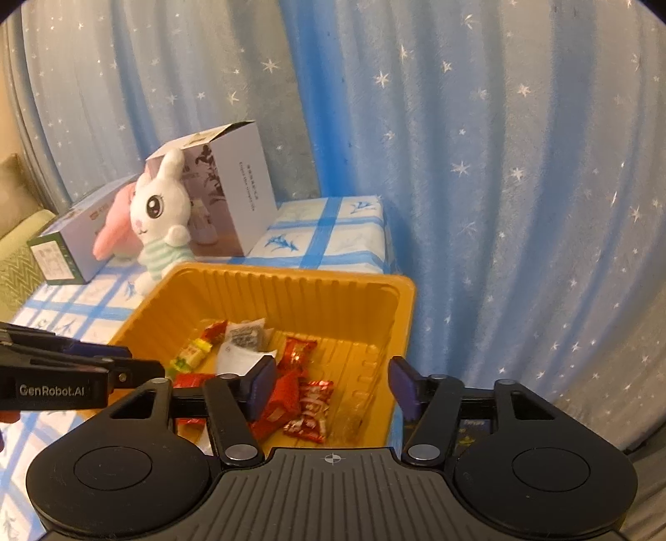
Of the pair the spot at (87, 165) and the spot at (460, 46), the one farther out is the spot at (87, 165).
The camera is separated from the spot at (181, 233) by 36.4 cm.
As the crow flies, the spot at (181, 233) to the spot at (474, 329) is 60.5 cm.
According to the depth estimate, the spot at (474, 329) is 64.4 cm from the camera.
